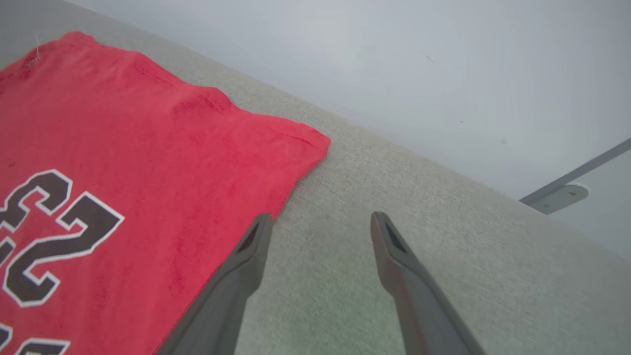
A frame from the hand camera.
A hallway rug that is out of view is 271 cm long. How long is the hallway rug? 271 cm
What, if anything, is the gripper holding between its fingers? The gripper is holding nothing between its fingers.
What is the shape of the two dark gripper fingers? Long and tapered
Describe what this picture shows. A red cloth item with black-and-white lettering lies on a grey surface beside a pale wall, with two dark gripper fingers in the foreground.
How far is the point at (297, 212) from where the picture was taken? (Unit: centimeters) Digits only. 20.7
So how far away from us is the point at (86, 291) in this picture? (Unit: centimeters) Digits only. 15.8
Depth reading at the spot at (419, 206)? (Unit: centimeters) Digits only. 23.1
